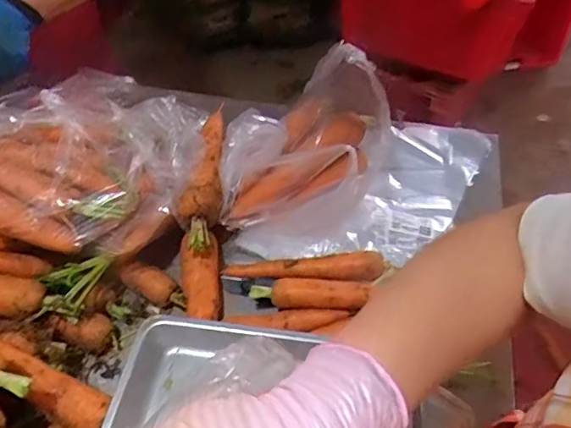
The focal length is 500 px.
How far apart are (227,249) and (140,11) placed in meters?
1.586

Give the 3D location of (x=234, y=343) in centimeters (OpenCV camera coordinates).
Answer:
(-4.5, 11.4, 43.4)

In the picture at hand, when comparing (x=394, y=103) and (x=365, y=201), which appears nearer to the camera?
(x=365, y=201)

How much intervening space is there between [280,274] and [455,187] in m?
0.280

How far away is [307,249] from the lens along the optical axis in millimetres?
610

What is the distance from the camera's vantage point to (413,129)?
29.70 inches

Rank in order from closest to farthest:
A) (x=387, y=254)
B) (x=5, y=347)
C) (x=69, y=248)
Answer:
(x=5, y=347)
(x=69, y=248)
(x=387, y=254)

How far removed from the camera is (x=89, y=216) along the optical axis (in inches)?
21.46

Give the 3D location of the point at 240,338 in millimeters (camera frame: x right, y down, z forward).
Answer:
(-40, 110, 435)

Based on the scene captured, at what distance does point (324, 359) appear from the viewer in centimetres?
26.3

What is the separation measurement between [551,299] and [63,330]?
1.546ft

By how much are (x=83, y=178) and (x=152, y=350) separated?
0.237 m

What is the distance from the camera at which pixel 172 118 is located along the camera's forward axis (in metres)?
0.594

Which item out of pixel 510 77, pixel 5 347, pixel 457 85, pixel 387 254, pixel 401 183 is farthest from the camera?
pixel 510 77

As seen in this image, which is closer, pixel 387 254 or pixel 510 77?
pixel 387 254

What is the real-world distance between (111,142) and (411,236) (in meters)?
0.391

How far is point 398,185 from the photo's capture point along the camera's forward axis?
2.280 feet

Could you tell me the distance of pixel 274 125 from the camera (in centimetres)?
63.2

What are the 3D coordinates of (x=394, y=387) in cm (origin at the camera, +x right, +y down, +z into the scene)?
(5.5, 8.8, 25.0)

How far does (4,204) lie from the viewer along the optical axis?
0.544m

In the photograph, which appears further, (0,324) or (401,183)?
(401,183)

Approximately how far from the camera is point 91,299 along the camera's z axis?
22.49 inches

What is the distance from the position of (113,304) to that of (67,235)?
95mm
